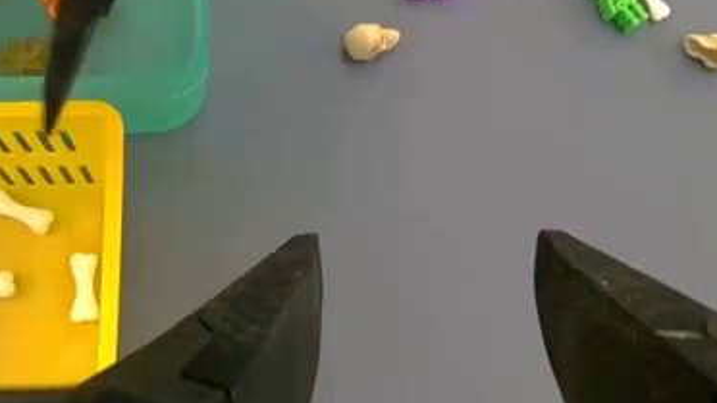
The segment joining the white skull at column 369, row 41 and the spot at pixel column 344, row 161 has a length of 5.3cm.
From the lens, the spot at pixel column 78, row 39 is about 14.3cm away.
Relative to the camera, the white skull at column 369, row 41 sits at a depth of 26.6cm.
